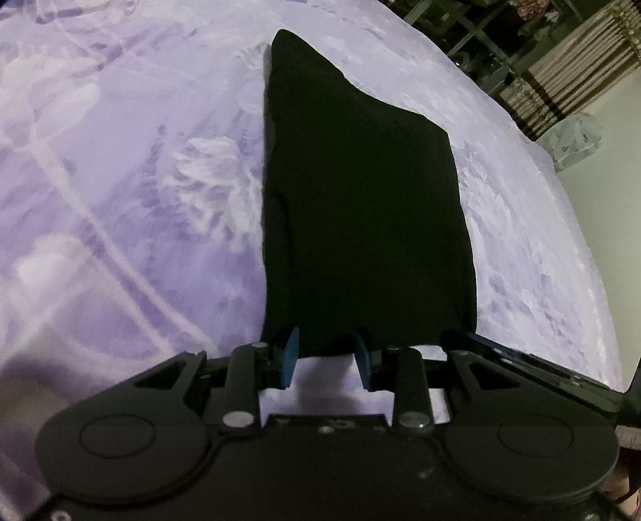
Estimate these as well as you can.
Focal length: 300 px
Question: distance camera the spot at <164, 78>
Answer: 0.177 m.

Question: Estimate how far from the lens the spot at <369, 271> is.
Answer: 0.178 m.

Question: What depth does the camera see the spot at <540, 181> at?
Answer: 0.830 m.

Question: I want to know how far the spot at <482, 74> is from the camera.
Answer: 2.057 m.

Question: Is the spot at <382, 334> located more distant from the camera compared to the spot at <479, 278>?
Answer: No.

Question: How far into the scene is the spot at <291, 351>, counting from the camera?
Answer: 0.119 m.

Question: How far would I have to move to get from the spot at <369, 271> to the spot at <482, 74> in a straight line?
Answer: 2.868 m.

Question: Distance, the spot at <291, 351> to the spot at <382, 334>?
Answer: 0.066 m.

